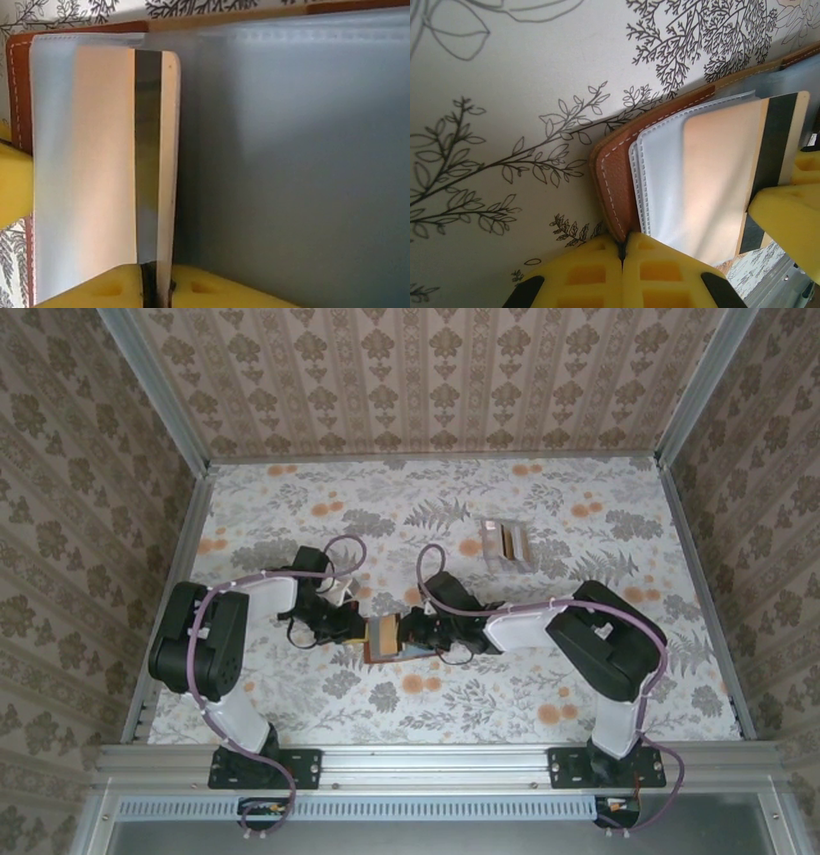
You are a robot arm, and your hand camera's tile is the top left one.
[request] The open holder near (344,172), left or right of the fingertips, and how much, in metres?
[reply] Laterally, the open holder near (344,172) lies away from the gripper tips by 0.029 m right.
